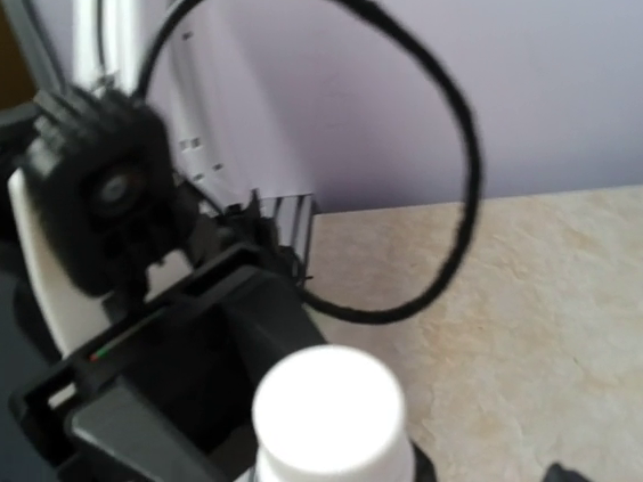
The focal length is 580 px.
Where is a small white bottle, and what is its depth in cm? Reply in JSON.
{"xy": [330, 402], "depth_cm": 10.7}
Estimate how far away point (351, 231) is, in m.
0.688
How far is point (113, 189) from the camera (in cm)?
13.9
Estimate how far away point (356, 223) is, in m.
0.698
